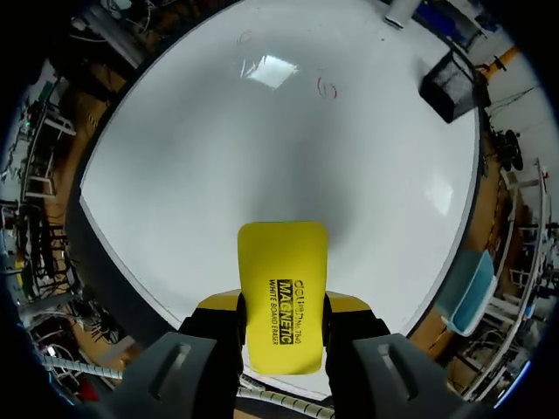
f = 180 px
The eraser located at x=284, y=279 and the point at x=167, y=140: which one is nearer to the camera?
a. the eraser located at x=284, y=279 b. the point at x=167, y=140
a.

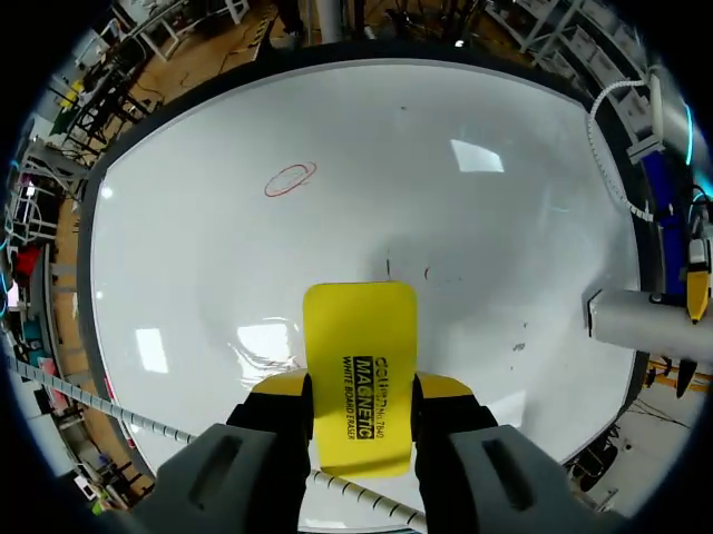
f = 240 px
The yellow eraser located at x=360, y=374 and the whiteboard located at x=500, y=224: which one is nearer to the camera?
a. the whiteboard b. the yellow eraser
b.

